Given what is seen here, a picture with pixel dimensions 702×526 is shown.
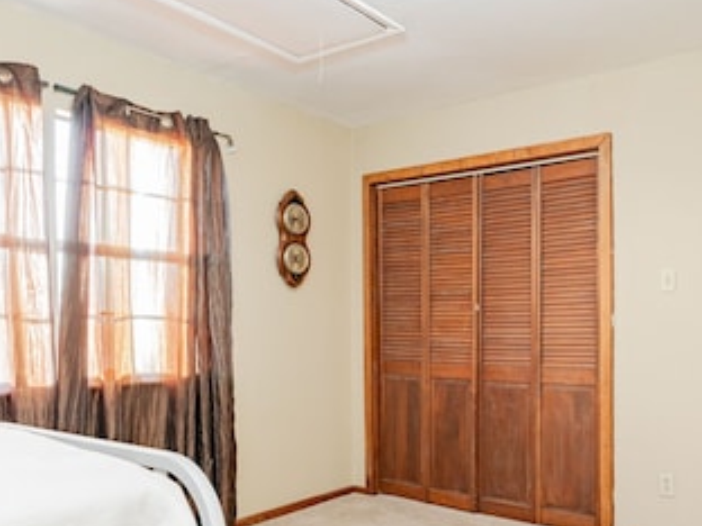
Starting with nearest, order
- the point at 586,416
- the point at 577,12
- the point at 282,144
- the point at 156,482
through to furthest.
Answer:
the point at 156,482
the point at 577,12
the point at 586,416
the point at 282,144

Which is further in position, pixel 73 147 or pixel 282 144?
pixel 282 144

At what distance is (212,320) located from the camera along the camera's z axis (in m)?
3.40

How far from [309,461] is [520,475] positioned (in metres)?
1.25

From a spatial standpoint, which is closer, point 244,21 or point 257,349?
point 244,21

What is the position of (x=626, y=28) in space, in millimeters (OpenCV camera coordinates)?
(1160, -975, 2887)

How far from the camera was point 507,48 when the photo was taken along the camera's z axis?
10.3ft

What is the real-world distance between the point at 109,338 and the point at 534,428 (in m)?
2.14

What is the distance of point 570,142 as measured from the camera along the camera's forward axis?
11.4 ft

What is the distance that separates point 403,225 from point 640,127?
1.50m

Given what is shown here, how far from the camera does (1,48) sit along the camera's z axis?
2.89 m

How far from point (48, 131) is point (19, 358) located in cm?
95

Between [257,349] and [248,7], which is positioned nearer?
[248,7]

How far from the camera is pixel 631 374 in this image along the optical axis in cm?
316

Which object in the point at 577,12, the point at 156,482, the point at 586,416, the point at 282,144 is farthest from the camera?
the point at 282,144

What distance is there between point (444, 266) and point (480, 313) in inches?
14.5

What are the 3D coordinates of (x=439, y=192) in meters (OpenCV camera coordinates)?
(0.53, -0.40, 4.04)

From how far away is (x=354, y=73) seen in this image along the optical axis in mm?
3525

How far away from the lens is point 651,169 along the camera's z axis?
319 centimetres

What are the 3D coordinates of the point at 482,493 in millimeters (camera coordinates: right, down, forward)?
(750, 1314, 3728)

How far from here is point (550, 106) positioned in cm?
358

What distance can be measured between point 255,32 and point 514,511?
270 centimetres

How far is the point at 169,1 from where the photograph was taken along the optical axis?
270 cm
